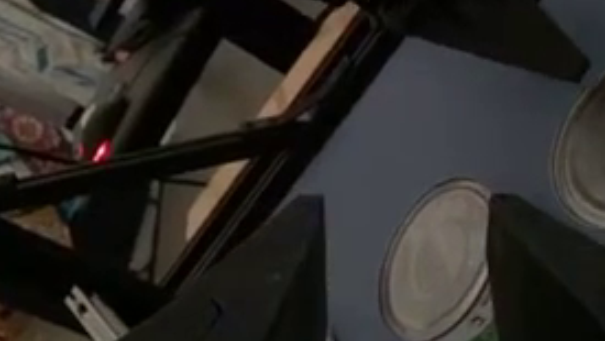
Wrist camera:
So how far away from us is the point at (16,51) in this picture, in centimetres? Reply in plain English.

Looking through the camera, the point at (16,51) is about 410.8 cm away.

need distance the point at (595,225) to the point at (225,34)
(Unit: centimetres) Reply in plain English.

A string stretched from the point at (595,225) to the point at (225,34) would measure 86.6 cm.

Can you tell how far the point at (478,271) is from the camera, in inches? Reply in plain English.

The depth of the point at (478,271) is 12.6 in.

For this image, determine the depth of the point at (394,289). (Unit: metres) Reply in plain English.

The camera sees the point at (394,289) at a depth of 0.366 m.

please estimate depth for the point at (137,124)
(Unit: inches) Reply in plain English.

The distance between the lens and the point at (137,124) is 42.0 in.

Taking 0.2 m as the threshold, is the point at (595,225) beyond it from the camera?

yes

